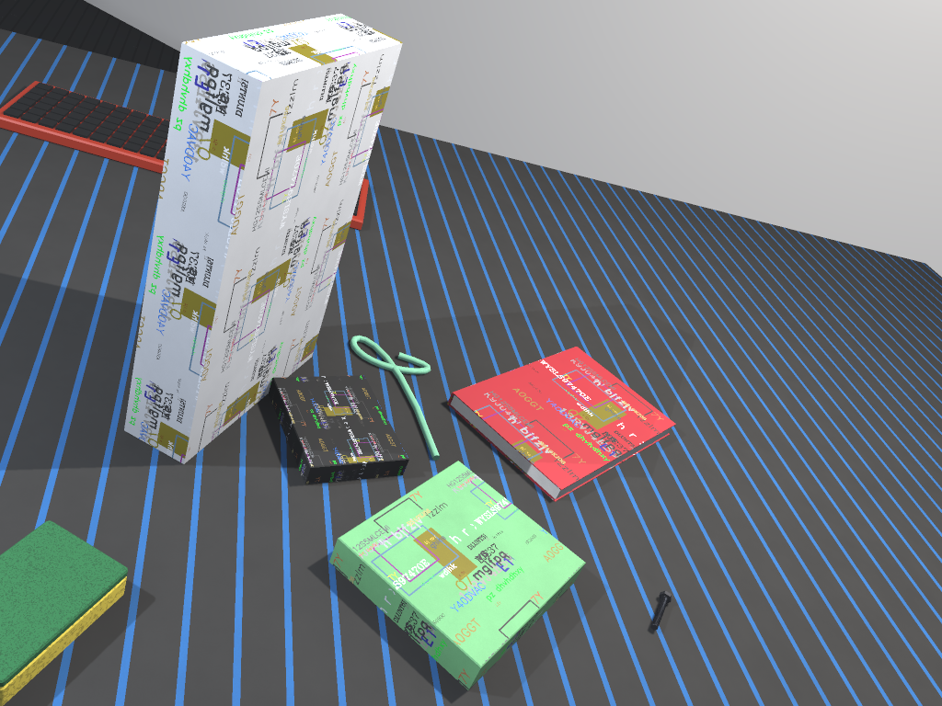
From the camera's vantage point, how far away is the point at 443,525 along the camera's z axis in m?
0.658

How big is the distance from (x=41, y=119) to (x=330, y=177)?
532 mm

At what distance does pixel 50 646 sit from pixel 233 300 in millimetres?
245

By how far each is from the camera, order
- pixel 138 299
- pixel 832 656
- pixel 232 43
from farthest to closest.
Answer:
pixel 138 299, pixel 832 656, pixel 232 43

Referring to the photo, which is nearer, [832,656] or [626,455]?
[832,656]

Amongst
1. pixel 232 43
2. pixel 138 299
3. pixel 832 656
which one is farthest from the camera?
pixel 138 299

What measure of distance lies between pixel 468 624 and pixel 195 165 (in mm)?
355

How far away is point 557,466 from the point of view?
2.575ft

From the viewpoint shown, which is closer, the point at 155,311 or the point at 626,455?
the point at 155,311

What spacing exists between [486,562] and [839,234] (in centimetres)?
232.0

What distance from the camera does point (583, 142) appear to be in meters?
2.832

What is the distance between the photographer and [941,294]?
5.427 ft

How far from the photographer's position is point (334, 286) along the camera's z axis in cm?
93.8

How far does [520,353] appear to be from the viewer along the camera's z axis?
0.955 metres

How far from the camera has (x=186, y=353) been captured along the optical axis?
23.82 inches

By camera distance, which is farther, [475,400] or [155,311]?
[475,400]

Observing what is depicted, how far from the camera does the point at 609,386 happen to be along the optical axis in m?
0.930

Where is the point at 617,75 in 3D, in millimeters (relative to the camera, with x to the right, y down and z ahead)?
(467, -882, 2702)

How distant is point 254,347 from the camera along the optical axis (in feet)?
2.214

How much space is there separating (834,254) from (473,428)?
1109 millimetres

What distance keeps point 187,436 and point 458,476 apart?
21.9 cm

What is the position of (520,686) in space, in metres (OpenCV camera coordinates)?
(0.034, 0.234, 0.596)

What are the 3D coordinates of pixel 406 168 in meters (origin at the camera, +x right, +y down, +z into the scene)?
(-0.097, -0.276, 1.272)
